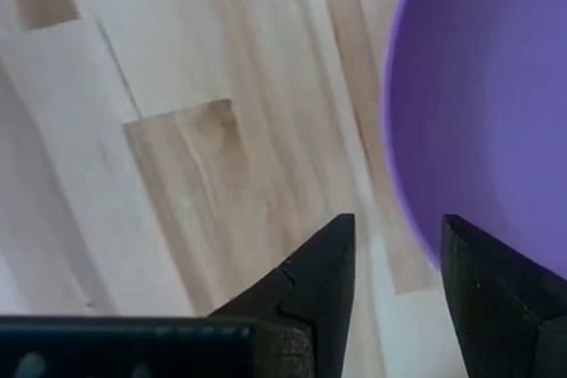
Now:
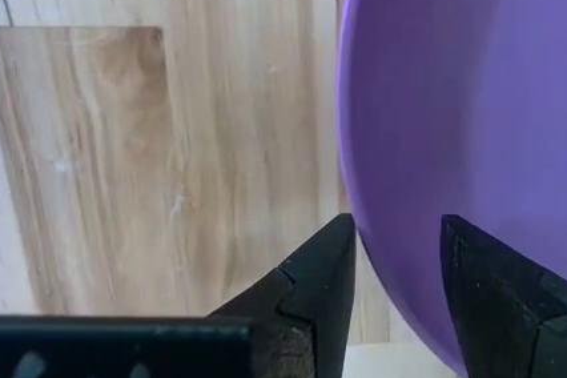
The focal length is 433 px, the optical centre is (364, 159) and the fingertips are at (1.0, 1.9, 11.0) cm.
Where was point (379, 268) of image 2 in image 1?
[423, 231]
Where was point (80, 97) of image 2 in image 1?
[189, 155]
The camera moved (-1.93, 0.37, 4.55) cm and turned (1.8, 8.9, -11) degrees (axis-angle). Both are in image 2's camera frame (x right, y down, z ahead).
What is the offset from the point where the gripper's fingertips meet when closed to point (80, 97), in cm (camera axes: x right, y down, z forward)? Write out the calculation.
In image 1: (189, 155)
Lens distortion: small
Corrected for the turn = (189, 155) rotated by (-1.8, -8.9, 11) degrees = (109, 126)
Shift in x = 109 − 80 = 29 px
Pixels from centre = 109 − 364 = -255 px
Depth = (focal length × move right − pixels from centre × move ahead) ÷ shift = (433 × (-1.93) − (-255) × 4.55) ÷ 29 = (-835.69 − (-1160.25)) ÷ 29 = 324.56 ÷ 29 = 11.2 cm
Right of the camera = (x − centre x) × depth ÷ focal length = (80 − 364) × 11.2 ÷ 433 = -7.3 cm
Down from the camera = (y − centre y) × depth ÷ focal length = (97 − 159) × 11.2 ÷ 433 = -1.6 cm
Offset = (right, down, depth) − fingertips = (-7.3, -1.6, 11.2) − (1.0, 1.9, 11.0) = (-8.3, -3.5, 0.2) cm
Would closing now pinch that exact spot? no
